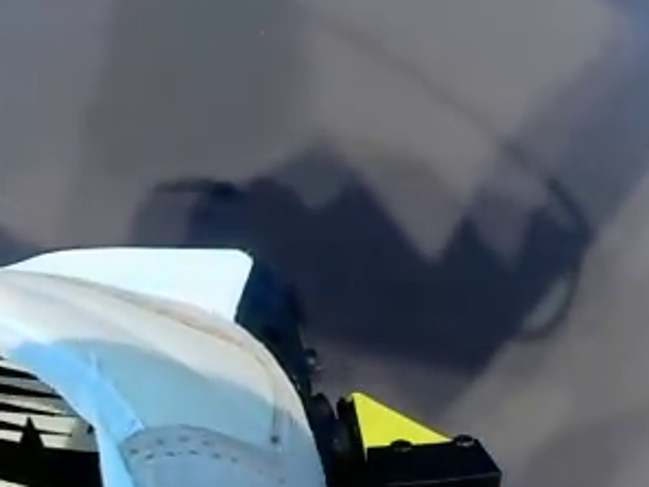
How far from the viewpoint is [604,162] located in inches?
12.08

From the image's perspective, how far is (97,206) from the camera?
244mm

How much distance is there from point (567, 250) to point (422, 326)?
0.403 ft

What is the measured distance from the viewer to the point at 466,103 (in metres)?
0.285

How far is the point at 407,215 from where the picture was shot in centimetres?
27.6

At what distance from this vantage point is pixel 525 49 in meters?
0.295

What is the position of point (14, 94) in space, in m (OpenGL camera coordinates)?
(-0.196, 0.092, -0.234)

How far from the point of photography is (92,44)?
0.243 m

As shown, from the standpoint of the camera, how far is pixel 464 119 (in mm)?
284

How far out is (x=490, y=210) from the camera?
28.7 cm

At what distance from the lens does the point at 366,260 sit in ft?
0.890

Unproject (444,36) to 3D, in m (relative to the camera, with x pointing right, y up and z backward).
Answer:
(0.082, 0.140, -0.283)

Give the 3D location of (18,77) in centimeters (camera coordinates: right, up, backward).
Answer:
(-19.5, 10.4, -23.4)

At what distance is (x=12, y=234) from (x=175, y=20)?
6.57 inches

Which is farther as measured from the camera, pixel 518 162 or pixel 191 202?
pixel 518 162

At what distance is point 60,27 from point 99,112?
71mm

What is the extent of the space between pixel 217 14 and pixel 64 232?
0.163 metres

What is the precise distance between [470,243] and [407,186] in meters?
0.055

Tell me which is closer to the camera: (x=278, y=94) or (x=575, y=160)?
(x=278, y=94)

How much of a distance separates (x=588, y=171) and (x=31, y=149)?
0.382 m

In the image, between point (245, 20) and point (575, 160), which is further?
point (575, 160)
